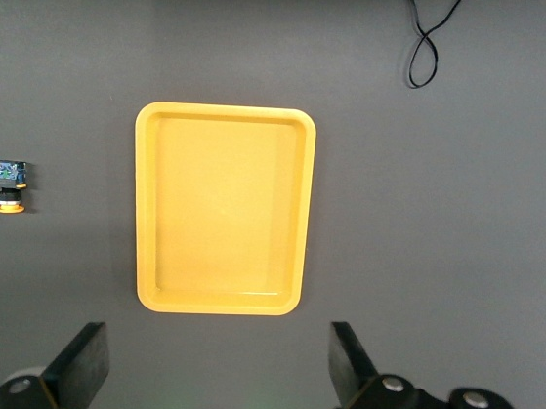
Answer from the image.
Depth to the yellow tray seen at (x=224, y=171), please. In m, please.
0.593 m
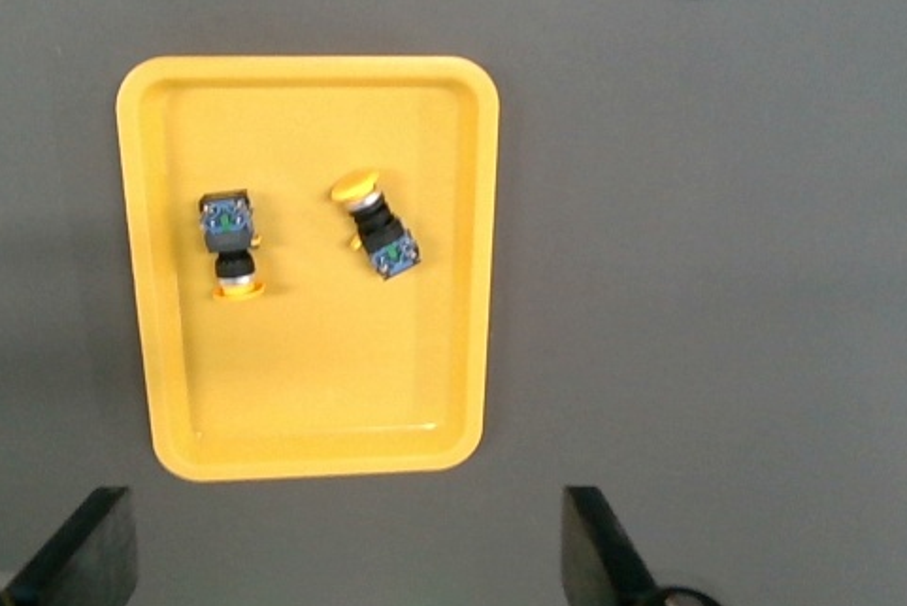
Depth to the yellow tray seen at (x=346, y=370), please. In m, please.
0.602 m
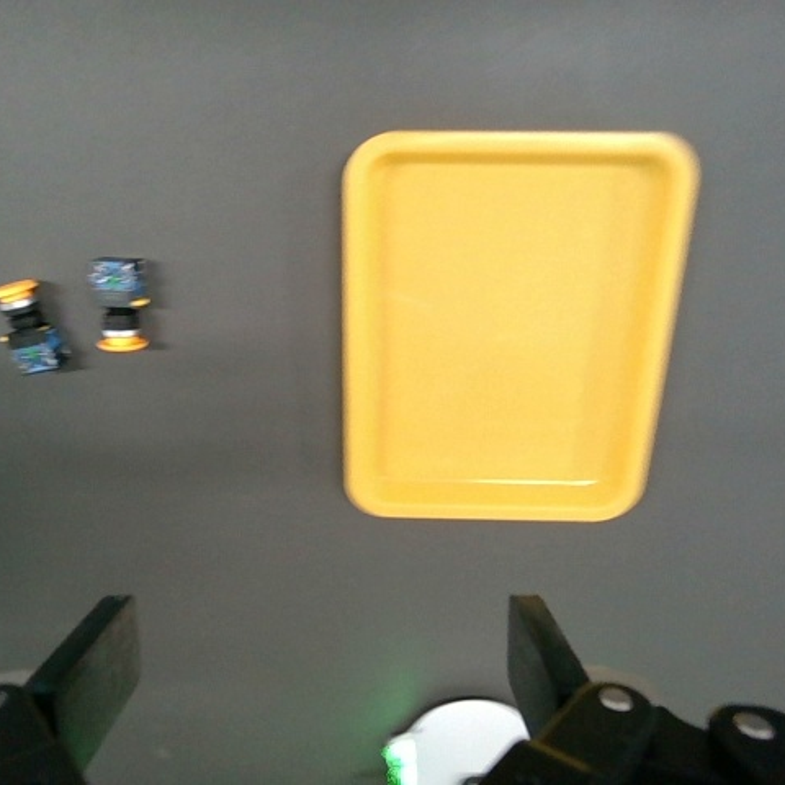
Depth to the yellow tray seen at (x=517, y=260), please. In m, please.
0.525 m
